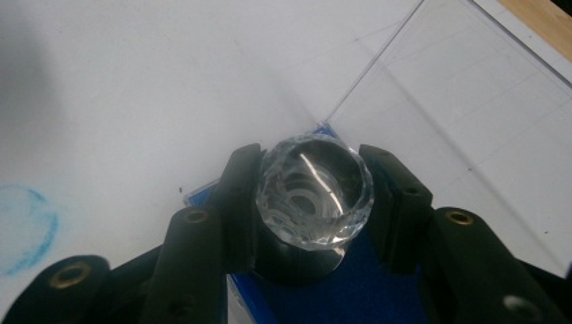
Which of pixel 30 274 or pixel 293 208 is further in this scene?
pixel 30 274

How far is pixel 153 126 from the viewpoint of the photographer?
16.9cm

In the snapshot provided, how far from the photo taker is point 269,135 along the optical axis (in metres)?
0.175

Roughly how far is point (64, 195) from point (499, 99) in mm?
284

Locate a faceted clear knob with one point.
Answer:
[315, 189]

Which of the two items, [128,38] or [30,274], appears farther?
[128,38]

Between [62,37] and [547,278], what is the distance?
0.845 ft

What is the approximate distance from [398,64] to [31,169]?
236 millimetres

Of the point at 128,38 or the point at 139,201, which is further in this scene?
the point at 128,38

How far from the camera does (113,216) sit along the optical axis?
0.477 feet

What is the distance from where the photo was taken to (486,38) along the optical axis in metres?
0.239

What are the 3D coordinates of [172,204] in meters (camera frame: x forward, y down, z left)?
(0.151, 0.022, 0.058)

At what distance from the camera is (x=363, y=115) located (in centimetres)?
19.1

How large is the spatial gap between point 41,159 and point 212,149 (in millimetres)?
88

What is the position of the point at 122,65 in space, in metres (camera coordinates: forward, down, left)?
(0.184, -0.062, 0.103)

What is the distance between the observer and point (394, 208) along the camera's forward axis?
80mm

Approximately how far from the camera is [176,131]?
6.66 inches

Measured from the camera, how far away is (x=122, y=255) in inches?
5.45
